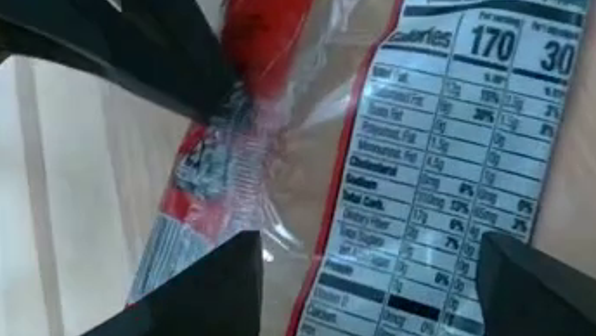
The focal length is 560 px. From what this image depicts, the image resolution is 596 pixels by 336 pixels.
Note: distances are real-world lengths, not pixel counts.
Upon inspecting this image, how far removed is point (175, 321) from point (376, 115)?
2.92 inches

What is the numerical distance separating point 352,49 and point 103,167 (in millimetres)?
111

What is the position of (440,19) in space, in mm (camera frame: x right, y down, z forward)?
(32, -33, 123)

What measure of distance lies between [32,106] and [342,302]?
0.19 metres

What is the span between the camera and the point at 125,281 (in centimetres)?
18.6

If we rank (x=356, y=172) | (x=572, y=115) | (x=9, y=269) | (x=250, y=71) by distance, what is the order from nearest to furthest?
1. (x=572, y=115)
2. (x=356, y=172)
3. (x=250, y=71)
4. (x=9, y=269)

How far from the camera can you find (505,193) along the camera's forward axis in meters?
0.11

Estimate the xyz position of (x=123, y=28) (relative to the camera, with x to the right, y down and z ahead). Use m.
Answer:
(-0.045, -0.036, 0.144)

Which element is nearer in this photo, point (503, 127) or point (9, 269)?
point (503, 127)

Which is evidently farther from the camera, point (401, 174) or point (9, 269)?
point (9, 269)

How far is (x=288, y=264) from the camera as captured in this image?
0.456 ft

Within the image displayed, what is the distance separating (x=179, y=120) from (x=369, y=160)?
0.08m

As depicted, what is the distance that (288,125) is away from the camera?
0.482 feet

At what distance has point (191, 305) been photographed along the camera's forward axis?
7.3cm

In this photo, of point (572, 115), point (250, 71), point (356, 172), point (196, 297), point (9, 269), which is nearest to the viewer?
point (196, 297)

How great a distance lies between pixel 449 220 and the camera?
116mm

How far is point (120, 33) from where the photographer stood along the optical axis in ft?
0.47

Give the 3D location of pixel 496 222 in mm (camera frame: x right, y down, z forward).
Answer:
(40, 11, 110)

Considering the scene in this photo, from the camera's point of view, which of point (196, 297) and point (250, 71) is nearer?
point (196, 297)

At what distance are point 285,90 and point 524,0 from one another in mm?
64

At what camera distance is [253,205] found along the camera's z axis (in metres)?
0.15

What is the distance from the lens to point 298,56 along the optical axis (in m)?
0.15

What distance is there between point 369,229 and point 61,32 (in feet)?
0.29
